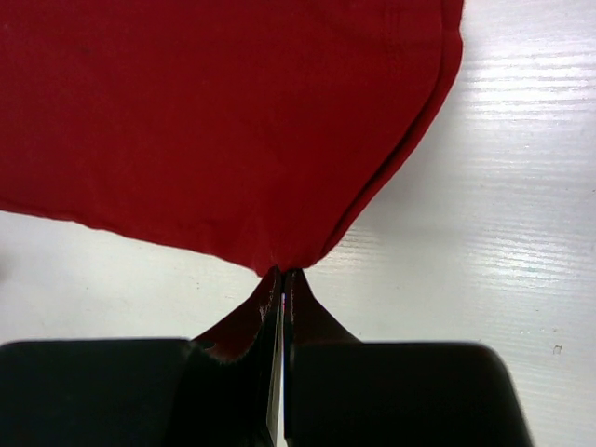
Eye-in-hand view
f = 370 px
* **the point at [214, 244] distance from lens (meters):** 0.231
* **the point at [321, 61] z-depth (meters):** 0.181
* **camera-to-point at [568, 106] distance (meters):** 0.154
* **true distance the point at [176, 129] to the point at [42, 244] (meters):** 0.167
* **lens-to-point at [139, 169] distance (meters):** 0.233
